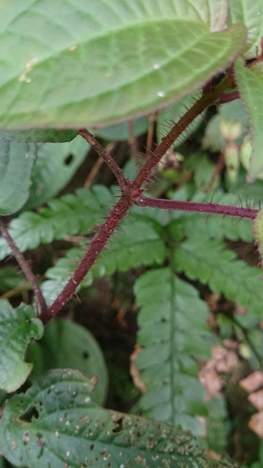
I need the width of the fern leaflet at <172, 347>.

approximately 3.7 centimeters

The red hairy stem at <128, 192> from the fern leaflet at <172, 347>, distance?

approximately 11.3 centimeters

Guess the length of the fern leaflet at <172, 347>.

approximately 8.2 centimeters

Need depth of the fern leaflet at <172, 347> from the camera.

approximately 21.2 centimeters

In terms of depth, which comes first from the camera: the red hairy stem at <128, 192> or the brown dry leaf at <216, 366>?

the red hairy stem

